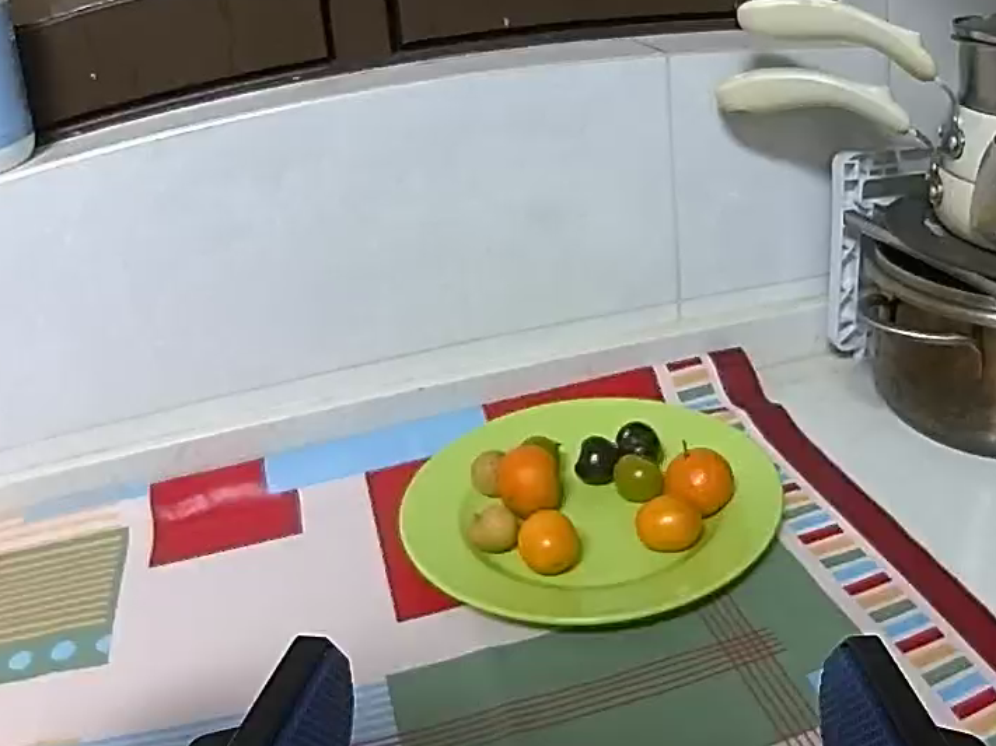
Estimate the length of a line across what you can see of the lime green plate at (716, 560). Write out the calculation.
Real size: about 22.2 cm
Opposite edges: (396, 521), (783, 505)
Apparent size = sqrt((783 - 396)^2 + (521 - 505)^2) = 387 px
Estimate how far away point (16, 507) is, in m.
0.526
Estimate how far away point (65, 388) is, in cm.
52.2
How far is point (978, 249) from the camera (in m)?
0.501
